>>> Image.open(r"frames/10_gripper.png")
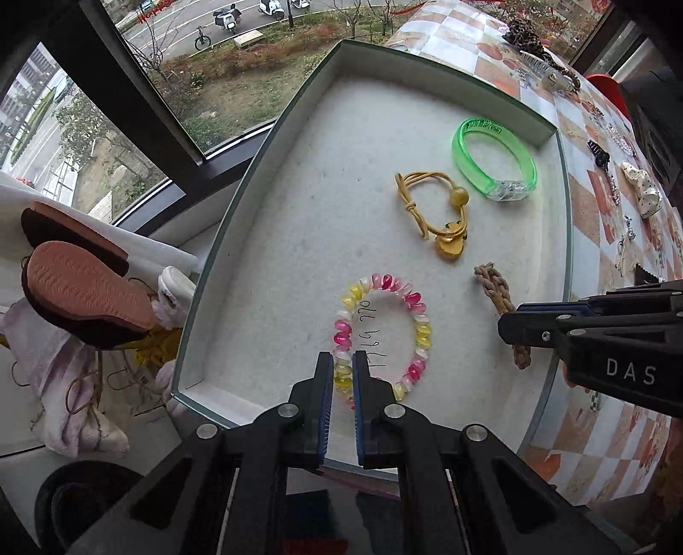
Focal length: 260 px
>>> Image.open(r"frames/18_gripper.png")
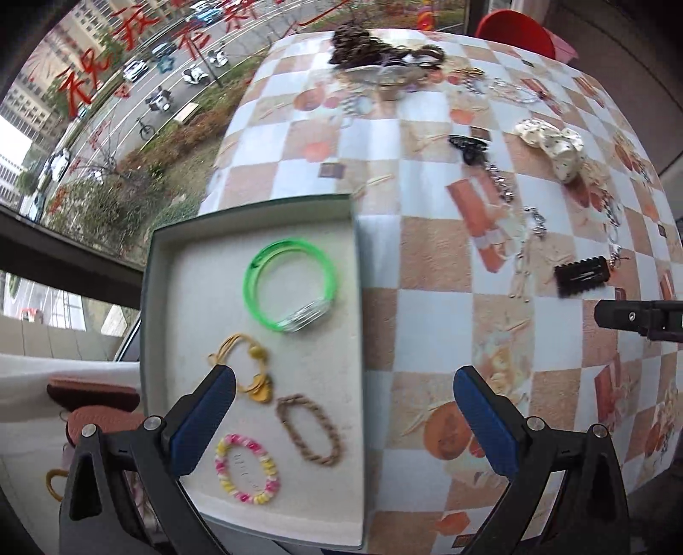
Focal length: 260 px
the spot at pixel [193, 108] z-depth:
56.6 inches
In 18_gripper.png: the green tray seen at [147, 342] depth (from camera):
8.1 inches
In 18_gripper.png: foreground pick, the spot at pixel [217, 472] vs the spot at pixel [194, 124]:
The spot at pixel [217, 472]
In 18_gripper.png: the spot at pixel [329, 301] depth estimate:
8.2 inches
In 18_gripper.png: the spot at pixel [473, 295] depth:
8.0 inches
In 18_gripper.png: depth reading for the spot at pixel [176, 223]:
8.6 inches
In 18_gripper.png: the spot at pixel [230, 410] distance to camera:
8.1 inches
